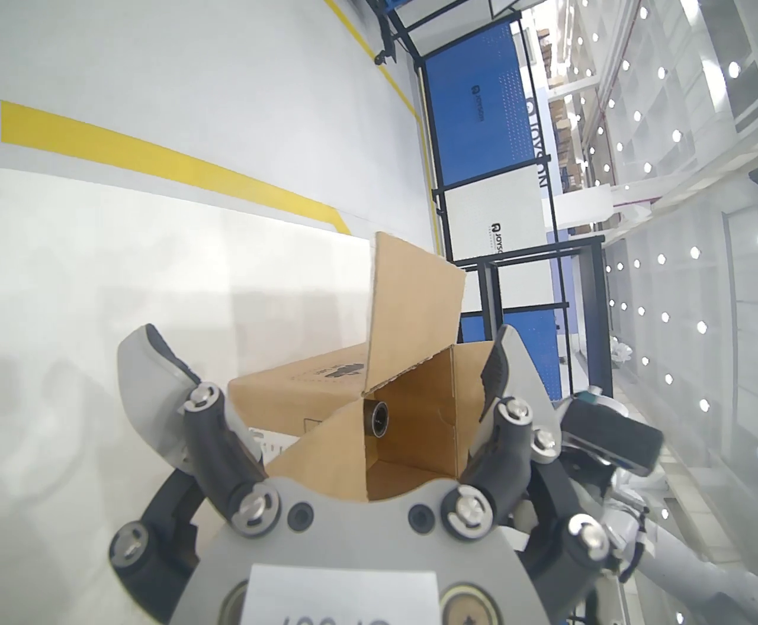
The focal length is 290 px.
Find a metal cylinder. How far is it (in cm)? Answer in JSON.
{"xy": [375, 411], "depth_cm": 40.0}
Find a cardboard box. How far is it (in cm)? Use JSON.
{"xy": [411, 365], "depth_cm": 28.6}
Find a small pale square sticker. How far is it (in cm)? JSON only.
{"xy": [282, 595], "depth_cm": 4.6}
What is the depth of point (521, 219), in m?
2.671
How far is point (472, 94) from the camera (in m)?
2.859
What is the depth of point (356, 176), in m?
1.773
